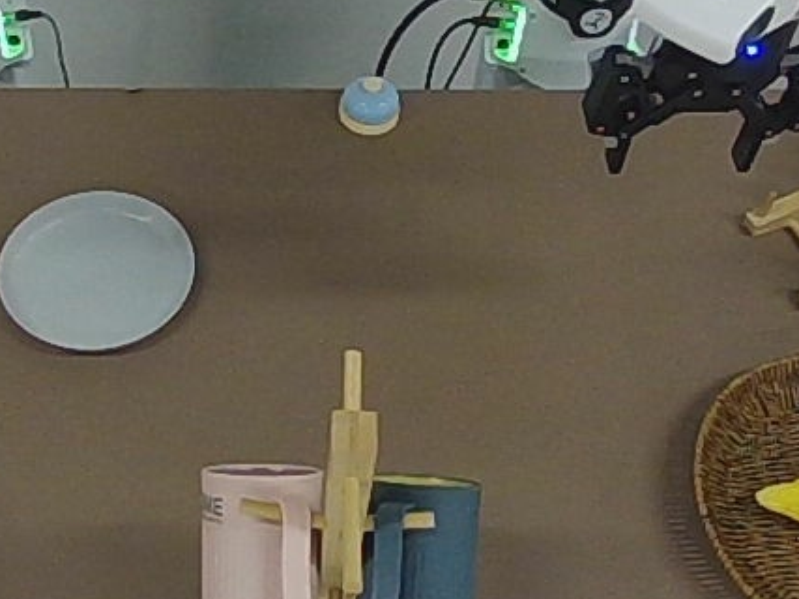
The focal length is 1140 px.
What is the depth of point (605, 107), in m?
0.772
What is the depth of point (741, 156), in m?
0.823
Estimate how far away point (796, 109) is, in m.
0.777
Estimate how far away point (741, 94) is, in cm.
75.3
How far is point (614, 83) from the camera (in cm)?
75.4
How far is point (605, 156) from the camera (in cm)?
82.0
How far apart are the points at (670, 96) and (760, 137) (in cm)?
8.6
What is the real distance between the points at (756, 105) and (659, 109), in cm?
6.4
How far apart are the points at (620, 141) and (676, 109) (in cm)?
4.5
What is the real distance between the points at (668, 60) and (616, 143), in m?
0.083
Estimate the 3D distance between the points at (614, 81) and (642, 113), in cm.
4.2
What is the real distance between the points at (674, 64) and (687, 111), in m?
0.045
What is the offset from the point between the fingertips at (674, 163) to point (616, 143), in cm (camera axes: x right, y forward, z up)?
-5.1, -2.8, 1.1
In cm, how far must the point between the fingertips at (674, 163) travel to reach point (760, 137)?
6.1
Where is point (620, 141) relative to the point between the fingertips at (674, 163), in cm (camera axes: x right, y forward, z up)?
-5.1, -3.8, 1.1
